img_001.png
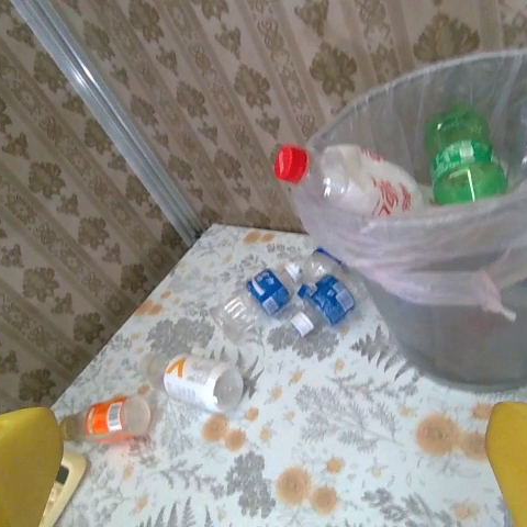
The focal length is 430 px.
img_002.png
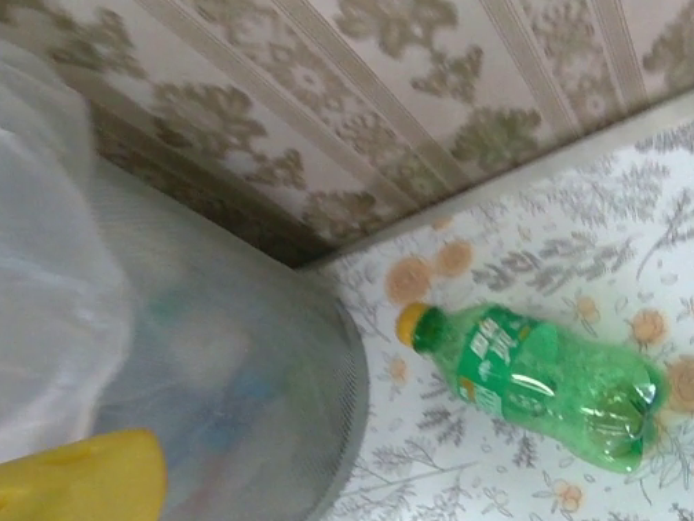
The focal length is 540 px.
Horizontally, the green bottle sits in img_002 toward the right.
